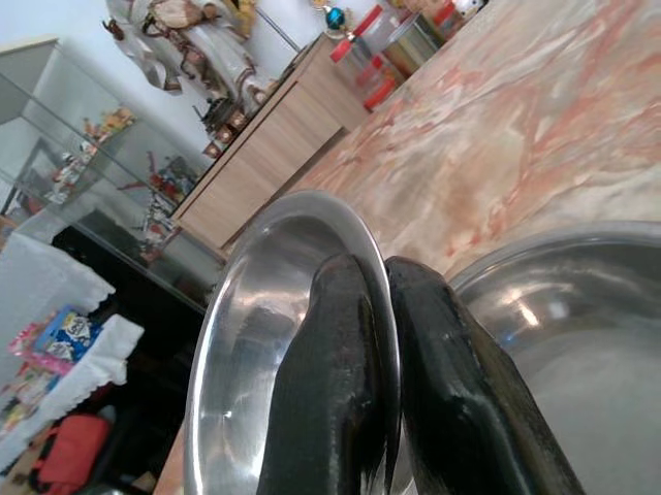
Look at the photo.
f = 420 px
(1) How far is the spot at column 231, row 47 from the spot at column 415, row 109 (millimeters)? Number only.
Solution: 898
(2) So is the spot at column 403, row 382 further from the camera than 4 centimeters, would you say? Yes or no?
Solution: yes
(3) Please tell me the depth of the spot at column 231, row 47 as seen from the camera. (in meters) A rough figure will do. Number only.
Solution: 1.30
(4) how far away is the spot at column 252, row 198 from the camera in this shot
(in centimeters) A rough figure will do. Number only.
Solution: 117
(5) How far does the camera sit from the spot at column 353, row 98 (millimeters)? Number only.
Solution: 1167
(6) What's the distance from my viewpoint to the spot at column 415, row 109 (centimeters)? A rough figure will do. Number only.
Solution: 63
